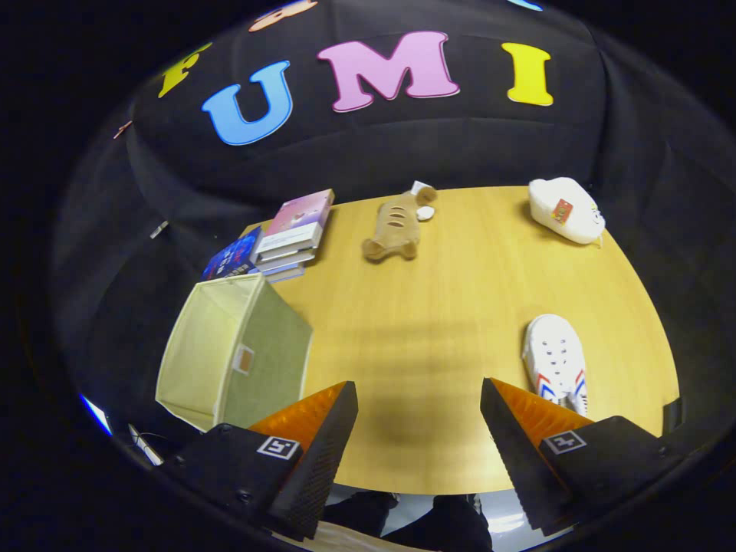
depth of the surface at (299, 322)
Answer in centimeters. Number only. 42.6
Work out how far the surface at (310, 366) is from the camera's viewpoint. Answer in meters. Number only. 0.403
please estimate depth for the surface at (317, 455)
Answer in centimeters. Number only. 6.9
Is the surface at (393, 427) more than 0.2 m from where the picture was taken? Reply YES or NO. YES.
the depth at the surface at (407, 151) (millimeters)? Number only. 652
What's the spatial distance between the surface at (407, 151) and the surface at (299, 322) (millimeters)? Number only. 601
